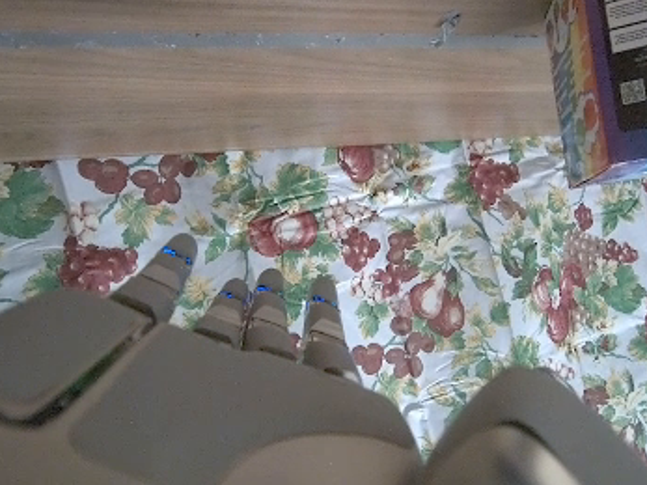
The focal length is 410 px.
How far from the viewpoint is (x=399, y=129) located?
1.752ft

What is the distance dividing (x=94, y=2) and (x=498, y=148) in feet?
1.797

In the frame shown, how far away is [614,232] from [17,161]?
2.817 ft

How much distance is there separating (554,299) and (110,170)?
2.141ft

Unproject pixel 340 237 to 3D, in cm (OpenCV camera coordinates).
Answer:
(2.4, -0.6, 56.6)

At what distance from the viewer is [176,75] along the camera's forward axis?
34.2cm

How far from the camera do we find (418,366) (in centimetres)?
59.2

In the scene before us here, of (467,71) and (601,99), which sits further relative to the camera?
(467,71)

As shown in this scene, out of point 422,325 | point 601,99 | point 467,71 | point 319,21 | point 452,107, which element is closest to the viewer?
point 601,99

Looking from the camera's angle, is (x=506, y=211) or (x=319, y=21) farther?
(x=506, y=211)

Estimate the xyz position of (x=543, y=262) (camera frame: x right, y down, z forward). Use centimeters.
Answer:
(33.6, 2.8, 61.6)

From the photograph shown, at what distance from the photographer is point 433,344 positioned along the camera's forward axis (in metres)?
0.594

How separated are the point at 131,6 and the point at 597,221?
2.314 feet

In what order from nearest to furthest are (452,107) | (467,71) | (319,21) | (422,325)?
(319,21) → (467,71) → (452,107) → (422,325)

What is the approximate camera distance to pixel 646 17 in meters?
0.233

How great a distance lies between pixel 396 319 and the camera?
0.589 metres

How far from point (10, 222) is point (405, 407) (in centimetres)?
54.8

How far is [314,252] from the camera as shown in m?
0.547

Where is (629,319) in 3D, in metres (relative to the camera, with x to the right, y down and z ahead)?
(0.510, 0.119, 0.667)

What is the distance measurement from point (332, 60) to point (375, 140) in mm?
230

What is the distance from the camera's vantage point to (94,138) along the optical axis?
0.449 meters

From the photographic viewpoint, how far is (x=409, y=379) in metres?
0.590

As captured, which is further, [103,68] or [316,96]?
[316,96]
